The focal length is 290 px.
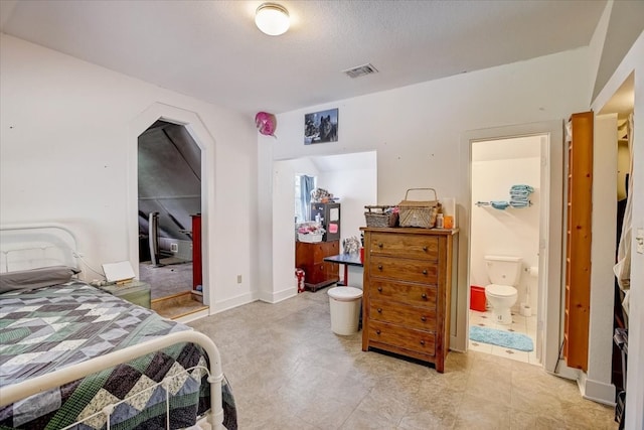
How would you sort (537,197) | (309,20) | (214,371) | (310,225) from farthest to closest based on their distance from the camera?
(310,225), (537,197), (309,20), (214,371)

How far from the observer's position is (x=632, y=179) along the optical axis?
56.1 inches

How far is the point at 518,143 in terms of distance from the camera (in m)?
3.42

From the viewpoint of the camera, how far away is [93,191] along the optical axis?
2656mm

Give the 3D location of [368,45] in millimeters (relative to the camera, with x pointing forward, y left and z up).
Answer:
(2281, -363, 1312)

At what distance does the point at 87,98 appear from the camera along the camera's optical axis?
2.60m

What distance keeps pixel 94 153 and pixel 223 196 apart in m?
1.41

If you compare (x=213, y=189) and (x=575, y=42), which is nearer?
(x=575, y=42)

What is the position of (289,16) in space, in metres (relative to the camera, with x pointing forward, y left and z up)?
(1.92, 0.21, 1.30)

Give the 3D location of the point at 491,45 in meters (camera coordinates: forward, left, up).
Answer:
(2.25, -1.30, 1.30)

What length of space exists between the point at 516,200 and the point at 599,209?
1705 mm

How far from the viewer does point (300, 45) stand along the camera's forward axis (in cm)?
228

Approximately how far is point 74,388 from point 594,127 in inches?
122

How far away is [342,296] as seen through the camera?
2.99m

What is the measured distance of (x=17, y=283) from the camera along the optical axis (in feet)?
6.72

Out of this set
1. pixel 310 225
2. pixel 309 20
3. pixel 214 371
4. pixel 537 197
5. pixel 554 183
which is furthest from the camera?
pixel 310 225

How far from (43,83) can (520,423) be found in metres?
4.22

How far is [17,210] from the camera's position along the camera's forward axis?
2256mm

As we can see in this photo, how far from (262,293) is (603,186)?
374 cm

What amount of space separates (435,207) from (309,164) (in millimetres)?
3086

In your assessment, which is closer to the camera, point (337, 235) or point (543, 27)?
point (543, 27)

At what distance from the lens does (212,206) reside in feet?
11.9

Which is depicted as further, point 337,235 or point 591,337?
point 337,235
